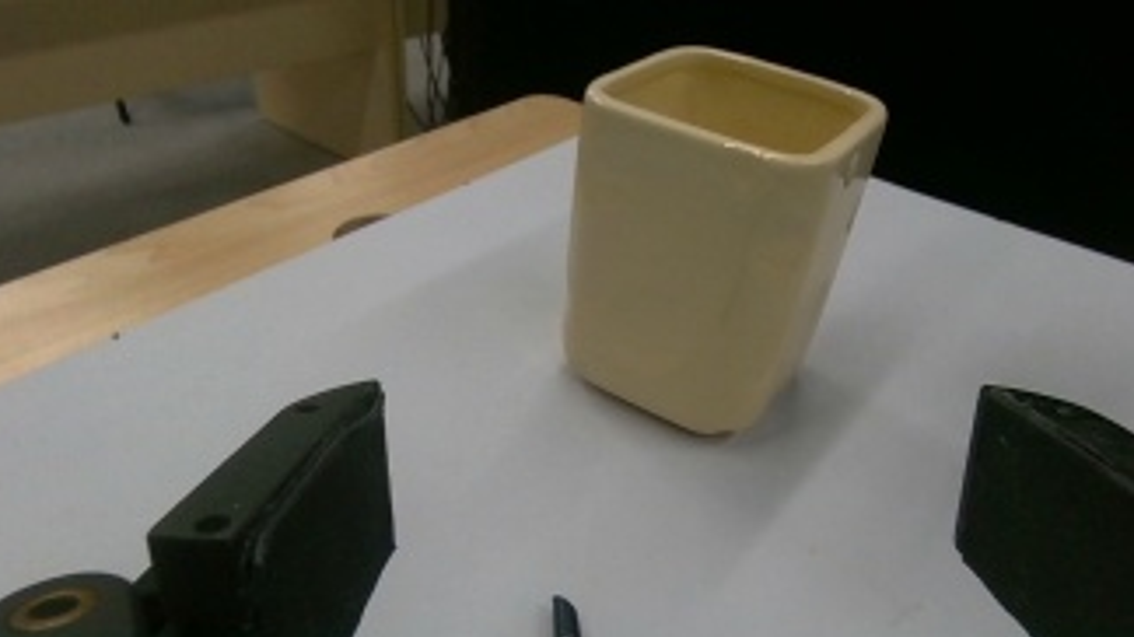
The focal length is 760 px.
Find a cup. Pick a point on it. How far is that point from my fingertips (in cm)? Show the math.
Where the fingertips would meet: at (666, 433), depth ≈ 11.2 cm
Cup: at (729, 141), depth ≈ 21.2 cm
Ahead = object depth - fingertip depth = 21.2 - 11.2 = 10.0 cm
Right of the fingertips ≈ 2.7 cm
Down from the fingertips ≈ -8.0 cm
Straight-line distance = sqrt(ahead^2 + right^2 + down^2) = sqrt(10.0^2 + 2.7^2 + (-8.0)^2) = 13.1 cm
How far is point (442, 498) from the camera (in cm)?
25.1
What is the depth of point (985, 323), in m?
0.360
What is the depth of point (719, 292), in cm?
23.8
